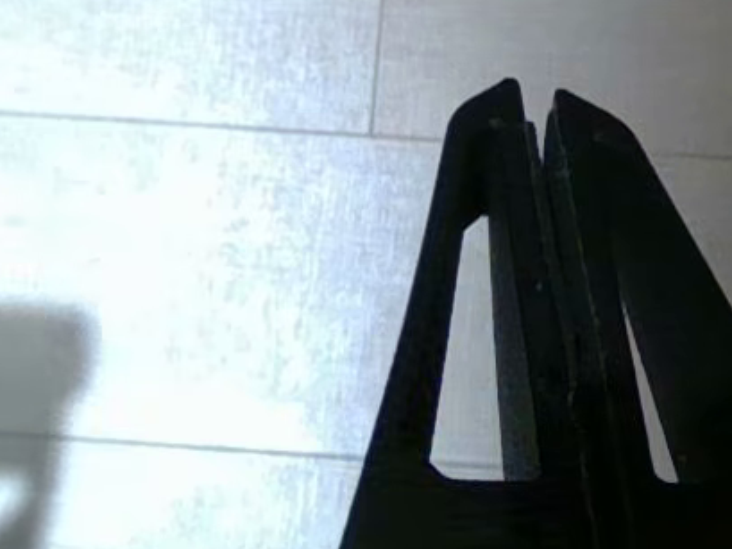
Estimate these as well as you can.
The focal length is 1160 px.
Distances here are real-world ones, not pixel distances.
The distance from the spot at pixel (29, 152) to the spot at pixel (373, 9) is 23 cm.
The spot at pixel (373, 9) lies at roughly 74 cm from the camera.
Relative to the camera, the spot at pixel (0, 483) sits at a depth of 69 cm.
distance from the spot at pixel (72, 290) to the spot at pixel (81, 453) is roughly 10 cm
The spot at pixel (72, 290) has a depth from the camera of 71 cm.
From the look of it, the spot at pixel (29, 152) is 73 cm from the camera.
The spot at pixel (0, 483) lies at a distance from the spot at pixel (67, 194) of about 17 cm.
